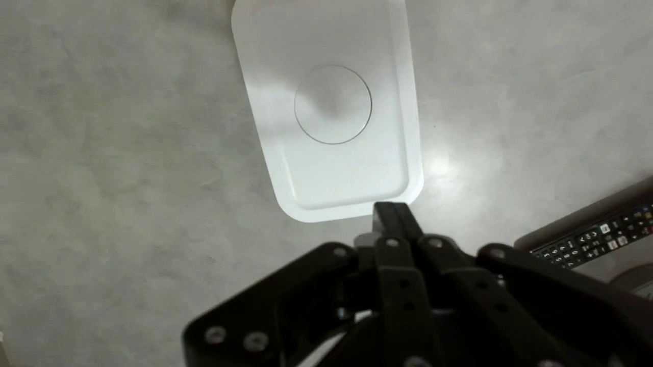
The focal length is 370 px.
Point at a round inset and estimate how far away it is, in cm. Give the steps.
Location: (332, 96)
Opposite edges: (294, 105), (371, 105)
Size in the image = 371 − 294 = 77 px
Actual size ≈ 5.1 cm
Depth = focal length × actual size / size in the image = 370 × 5.1 / 77 = 24.5 cm
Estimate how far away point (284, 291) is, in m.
0.100
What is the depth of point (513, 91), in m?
0.388
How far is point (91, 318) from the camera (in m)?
0.562
